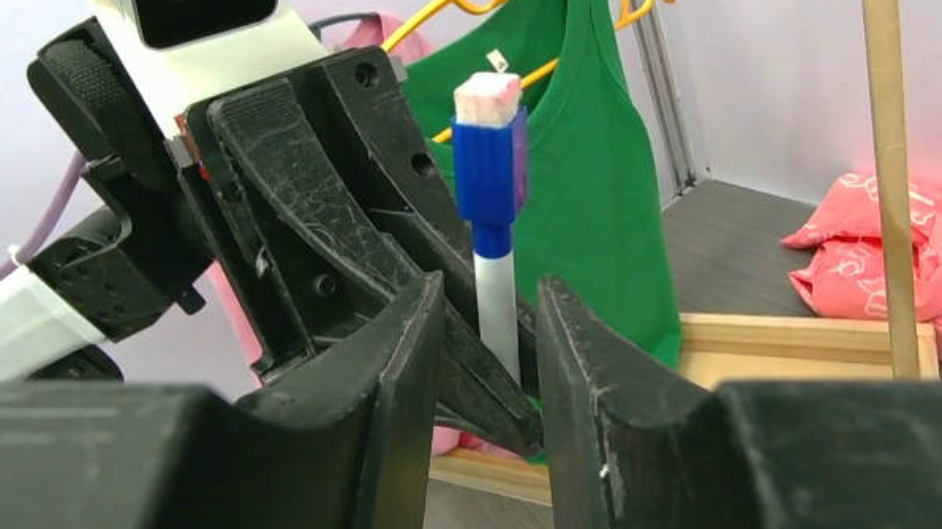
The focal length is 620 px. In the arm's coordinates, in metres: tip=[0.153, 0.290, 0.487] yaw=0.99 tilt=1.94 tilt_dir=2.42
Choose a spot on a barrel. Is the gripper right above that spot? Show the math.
Barrel: pixel (497, 300)
Going straight down, the gripper lands at: (488, 287)
Offset right in the image ≈ 0.001 m
Offset up in the image ≈ -0.004 m
Image right, in the arm's axes = (cos(yaw), sin(yaw)) = (cos(0.99), sin(0.99)) = (0.549, 0.836)
Image up, in the arm's axes = (-sin(yaw), cos(yaw)) = (-0.836, 0.549)
Move = offset right × image right + offset up × image up = 0.001 × (0.549, 0.836) + (-0.004) × (-0.836, 0.549) = (0.004, -0.001) m
Target = tip + move = (0.153, 0.290) + (0.004, -0.001) = (0.157, 0.289) m
Length of the move = √(0.004² + (-0.001)²) = 0.004 m
Lined up (within 0.02 m)? 0.004 < 0.02, so yes
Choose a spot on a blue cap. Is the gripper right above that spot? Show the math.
Blue cap: pixel (487, 166)
Going straight down, the gripper lands at: (488, 287)
Offset right in the image ≈ 0.013 m
Offset up in the image ≈ -0.008 m, after correcting for the viewing angle (in raw pixels, the point is above the landing spot)
Image right, in the arm's axes = (cos(yaw), sin(yaw)) = (cos(0.99), sin(0.99)) = (0.549, 0.836)
Image up, in the arm's axes = (-sin(yaw), cos(yaw)) = (-0.836, 0.549)
Move = offset right × image right + offset up × image up = 0.013 × (0.549, 0.836) + (-0.008) × (-0.836, 0.549) = (0.014, 0.006) m
Target = tip + move = (0.153, 0.290) + (0.014, 0.006) = (0.167, 0.296) m
Length of the move = √(0.014² + 0.006²) = 0.015 m
Lined up (within 0.02 m)? 0.015 < 0.02, so yes
